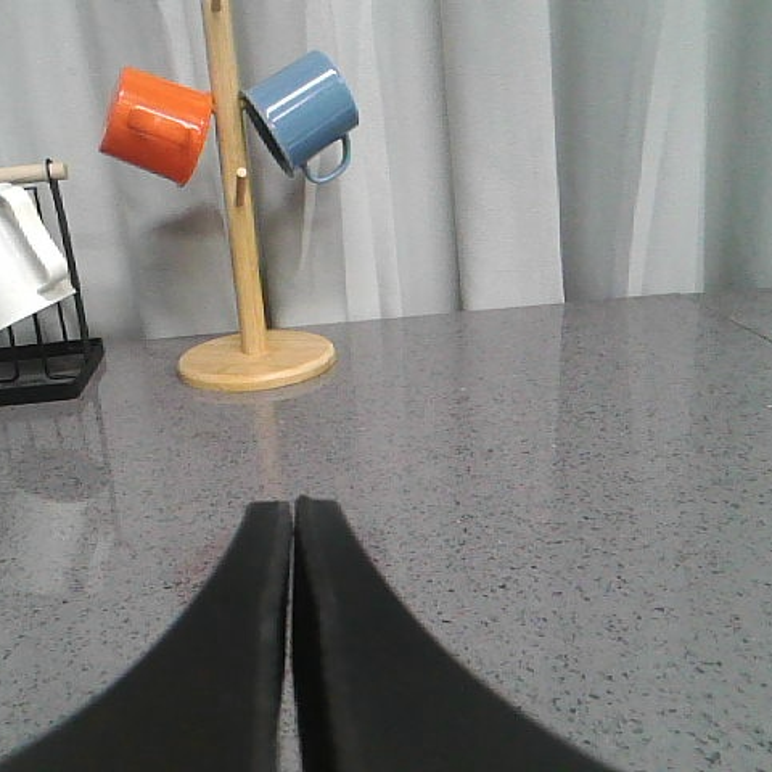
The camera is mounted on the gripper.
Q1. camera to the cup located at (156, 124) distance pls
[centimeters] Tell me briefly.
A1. The distance between the lens and the cup located at (156, 124) is 58.5 cm.

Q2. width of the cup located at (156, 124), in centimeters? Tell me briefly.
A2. A gripper closing on the cup located at (156, 124) needs an opening of about 7.2 cm.

